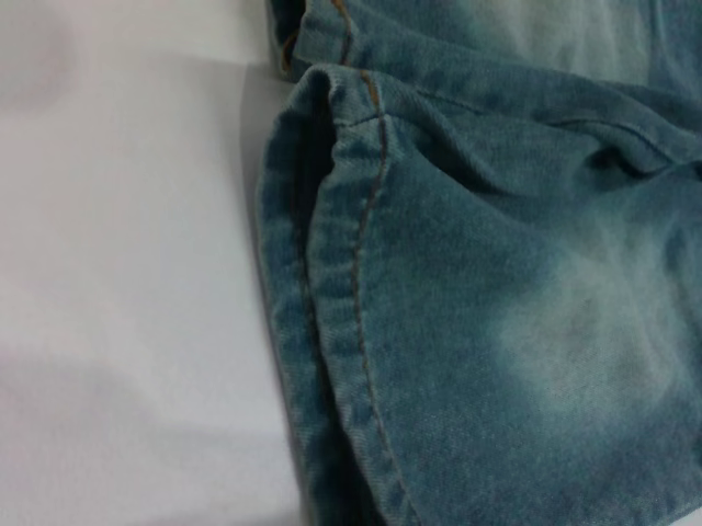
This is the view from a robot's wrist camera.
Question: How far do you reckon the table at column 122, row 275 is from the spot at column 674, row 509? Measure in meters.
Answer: 0.248 meters.

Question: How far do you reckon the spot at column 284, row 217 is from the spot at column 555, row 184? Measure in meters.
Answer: 0.114 meters.

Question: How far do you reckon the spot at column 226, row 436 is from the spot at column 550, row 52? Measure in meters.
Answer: 0.229 meters.

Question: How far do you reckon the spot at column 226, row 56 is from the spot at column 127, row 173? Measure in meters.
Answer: 0.047 meters.

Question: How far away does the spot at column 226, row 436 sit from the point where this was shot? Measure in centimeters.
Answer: 16.9 centimeters.

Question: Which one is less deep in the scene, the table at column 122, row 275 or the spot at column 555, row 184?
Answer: The table at column 122, row 275.

